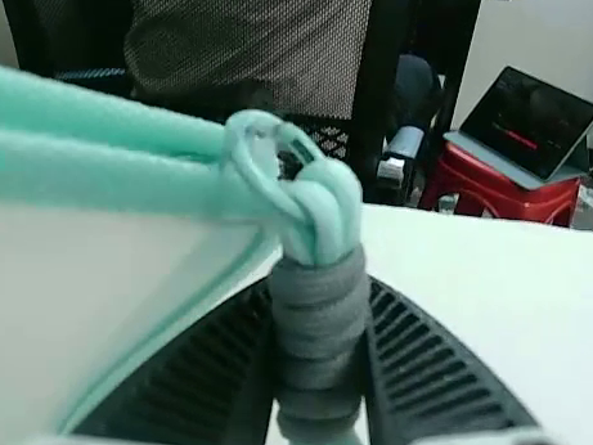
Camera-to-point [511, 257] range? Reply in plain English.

Point [511, 257] lies at roughly 40.4 cm from the camera.

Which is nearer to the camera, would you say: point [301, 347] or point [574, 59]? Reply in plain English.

Of point [574, 59] and point [301, 347], the one nearer the lens is point [301, 347].

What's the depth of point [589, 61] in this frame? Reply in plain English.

Judging by eye, point [589, 61] is 193.8 cm from the camera.

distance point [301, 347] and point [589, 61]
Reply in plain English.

The distance separating point [301, 347] and point [589, 61] is roughly 217.8 cm.

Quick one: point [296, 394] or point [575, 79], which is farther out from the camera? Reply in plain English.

Between point [575, 79] and point [296, 394], the greater distance from the camera belongs to point [575, 79].

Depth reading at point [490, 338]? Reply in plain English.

In camera coordinates, point [490, 338] has a depth of 34.1 cm.

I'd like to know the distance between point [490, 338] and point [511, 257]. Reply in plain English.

The straight-line distance between point [490, 338] and point [511, 257] is 8.6 cm.

